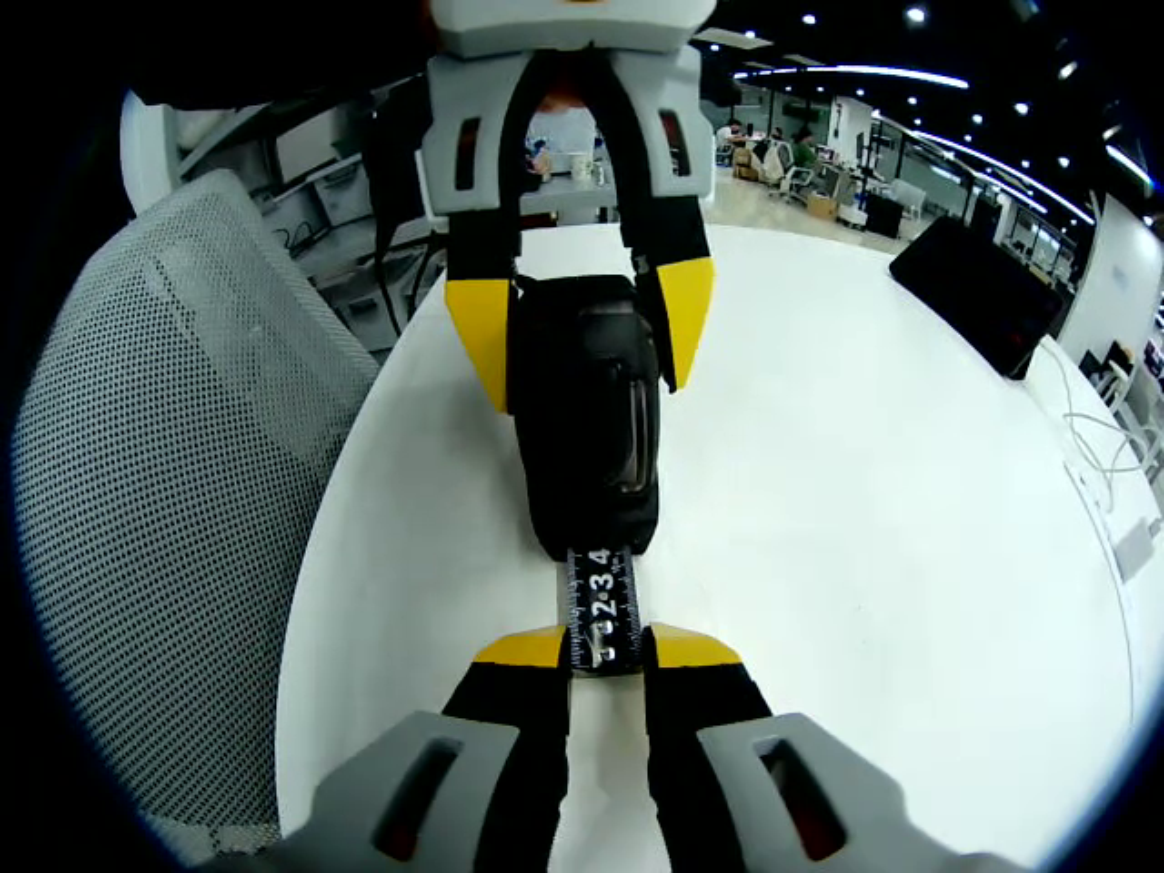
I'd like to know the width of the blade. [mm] 22
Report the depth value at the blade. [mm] 123
